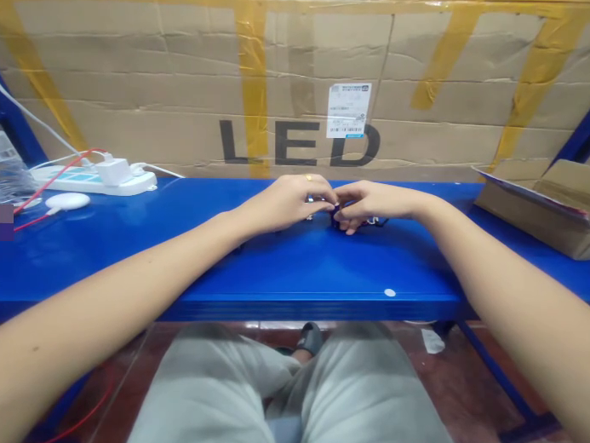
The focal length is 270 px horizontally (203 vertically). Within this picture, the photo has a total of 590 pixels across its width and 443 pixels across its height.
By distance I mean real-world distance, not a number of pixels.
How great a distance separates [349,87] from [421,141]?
0.708 ft

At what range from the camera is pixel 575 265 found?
0.374 meters

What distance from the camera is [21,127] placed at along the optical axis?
19.43 inches

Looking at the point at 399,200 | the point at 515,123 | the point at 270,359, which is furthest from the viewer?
the point at 270,359

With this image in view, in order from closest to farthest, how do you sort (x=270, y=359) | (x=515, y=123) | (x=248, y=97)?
(x=248, y=97) < (x=515, y=123) < (x=270, y=359)

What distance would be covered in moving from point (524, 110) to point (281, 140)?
19.10 inches

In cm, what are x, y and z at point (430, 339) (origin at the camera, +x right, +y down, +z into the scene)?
(52.2, 59.1, 110.3)

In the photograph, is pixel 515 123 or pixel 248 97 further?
pixel 515 123

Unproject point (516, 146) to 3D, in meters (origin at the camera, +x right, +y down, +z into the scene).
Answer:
(0.480, -0.217, 0.563)

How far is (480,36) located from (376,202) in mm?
428

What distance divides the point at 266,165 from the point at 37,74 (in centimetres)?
44.2

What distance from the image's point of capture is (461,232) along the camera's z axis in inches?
11.15

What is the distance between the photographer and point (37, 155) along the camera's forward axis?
0.533 meters

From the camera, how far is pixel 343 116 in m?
0.499

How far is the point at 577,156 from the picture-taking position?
0.555 m

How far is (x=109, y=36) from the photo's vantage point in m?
0.391

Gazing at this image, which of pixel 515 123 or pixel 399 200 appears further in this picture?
pixel 515 123

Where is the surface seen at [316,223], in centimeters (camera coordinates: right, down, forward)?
(3.3, 0.3, 41.6)

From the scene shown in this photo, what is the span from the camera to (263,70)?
433 mm

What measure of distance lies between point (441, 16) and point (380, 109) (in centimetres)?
19.1

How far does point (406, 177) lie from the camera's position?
612 mm

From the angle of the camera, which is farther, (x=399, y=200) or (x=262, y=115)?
(x=262, y=115)

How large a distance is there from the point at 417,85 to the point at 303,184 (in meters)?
0.370
